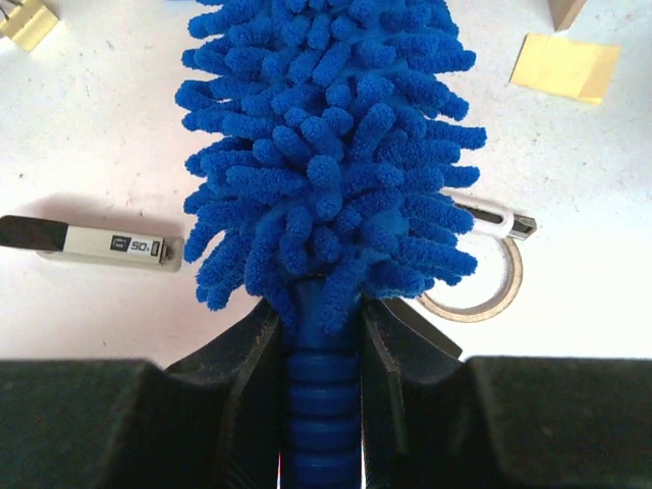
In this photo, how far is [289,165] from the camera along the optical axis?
117mm

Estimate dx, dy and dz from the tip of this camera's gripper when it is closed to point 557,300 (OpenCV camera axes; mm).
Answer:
(189, 27, 172)

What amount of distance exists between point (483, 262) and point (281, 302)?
10.34 inches

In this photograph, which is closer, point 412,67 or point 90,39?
point 412,67

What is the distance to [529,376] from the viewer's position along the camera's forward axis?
34 mm

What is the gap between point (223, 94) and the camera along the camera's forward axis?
5.06 inches

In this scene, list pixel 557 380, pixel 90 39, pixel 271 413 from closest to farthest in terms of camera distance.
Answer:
pixel 557 380 → pixel 271 413 → pixel 90 39

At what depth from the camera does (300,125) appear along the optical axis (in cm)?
11.3

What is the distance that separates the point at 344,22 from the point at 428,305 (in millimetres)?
254

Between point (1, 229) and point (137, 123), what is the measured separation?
15.4 centimetres

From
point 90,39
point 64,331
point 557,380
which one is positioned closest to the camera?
point 557,380

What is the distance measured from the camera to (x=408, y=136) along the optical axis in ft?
0.39

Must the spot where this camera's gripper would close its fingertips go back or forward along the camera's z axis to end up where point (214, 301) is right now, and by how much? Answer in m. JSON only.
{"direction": "back", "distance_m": 0.025}

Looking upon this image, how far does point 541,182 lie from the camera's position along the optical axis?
13.40 inches

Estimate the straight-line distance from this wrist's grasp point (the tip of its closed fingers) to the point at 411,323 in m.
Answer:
0.20

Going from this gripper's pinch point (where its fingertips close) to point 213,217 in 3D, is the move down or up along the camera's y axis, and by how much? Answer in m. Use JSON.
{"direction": "up", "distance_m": 0.026}

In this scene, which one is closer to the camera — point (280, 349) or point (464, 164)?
point (280, 349)

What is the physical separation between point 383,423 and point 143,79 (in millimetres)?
443

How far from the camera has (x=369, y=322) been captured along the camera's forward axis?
0.10 metres

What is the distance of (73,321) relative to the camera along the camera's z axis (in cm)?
37.4

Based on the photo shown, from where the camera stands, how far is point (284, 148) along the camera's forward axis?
11.2 cm

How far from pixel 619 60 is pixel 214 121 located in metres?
0.39

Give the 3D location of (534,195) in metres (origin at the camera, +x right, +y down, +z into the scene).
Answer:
(0.177, -0.042, 0.339)

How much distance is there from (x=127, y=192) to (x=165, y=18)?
19.5cm

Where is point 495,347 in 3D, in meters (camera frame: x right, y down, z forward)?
(0.136, 0.084, 0.321)

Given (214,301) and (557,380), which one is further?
(214,301)

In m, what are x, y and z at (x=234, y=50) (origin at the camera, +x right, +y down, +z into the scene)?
(-0.028, -0.059, 0.122)
